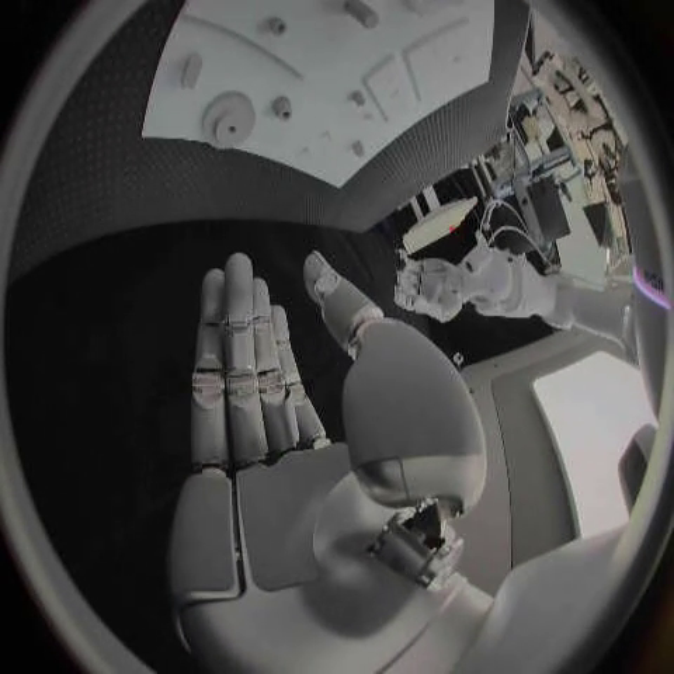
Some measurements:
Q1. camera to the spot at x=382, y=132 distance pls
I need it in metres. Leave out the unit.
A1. 0.267

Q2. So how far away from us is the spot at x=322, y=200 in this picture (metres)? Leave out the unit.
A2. 0.423

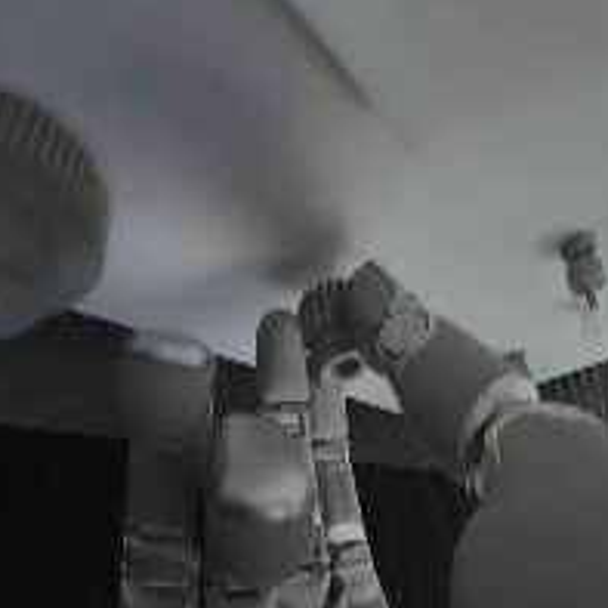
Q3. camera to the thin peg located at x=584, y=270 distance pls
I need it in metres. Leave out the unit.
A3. 0.119

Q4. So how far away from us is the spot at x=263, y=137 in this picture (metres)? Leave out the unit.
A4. 0.094

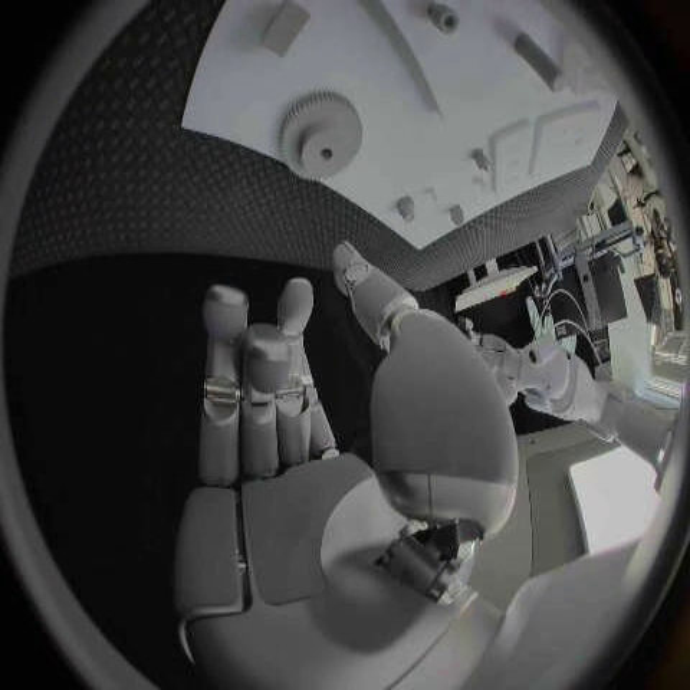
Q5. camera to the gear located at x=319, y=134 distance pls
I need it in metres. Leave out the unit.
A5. 0.098

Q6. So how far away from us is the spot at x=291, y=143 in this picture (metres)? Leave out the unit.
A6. 0.105

